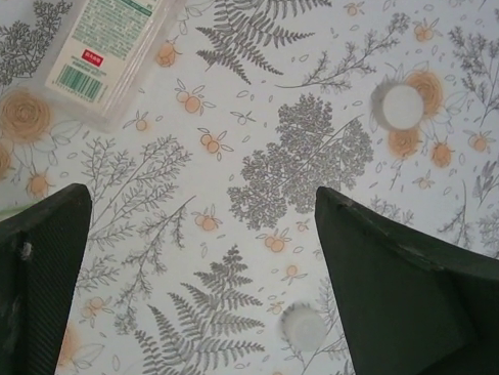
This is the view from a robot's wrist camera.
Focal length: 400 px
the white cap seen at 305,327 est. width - 3.3 cm.
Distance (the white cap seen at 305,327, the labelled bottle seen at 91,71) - 25.9 cm.
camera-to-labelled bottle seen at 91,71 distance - 24.6 cm.
